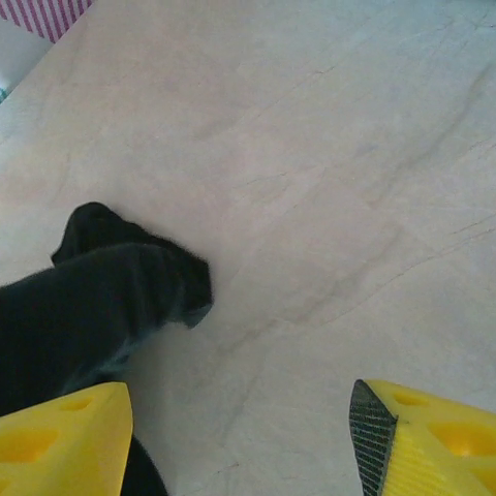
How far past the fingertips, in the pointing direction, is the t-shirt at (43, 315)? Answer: about 11.5 centimeters
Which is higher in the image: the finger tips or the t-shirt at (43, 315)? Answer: the t-shirt at (43, 315)
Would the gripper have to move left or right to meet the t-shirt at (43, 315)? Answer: left
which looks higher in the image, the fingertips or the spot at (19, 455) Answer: the fingertips
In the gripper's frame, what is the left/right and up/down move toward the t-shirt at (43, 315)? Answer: left: 10.7 centimeters, down: 5.8 centimeters
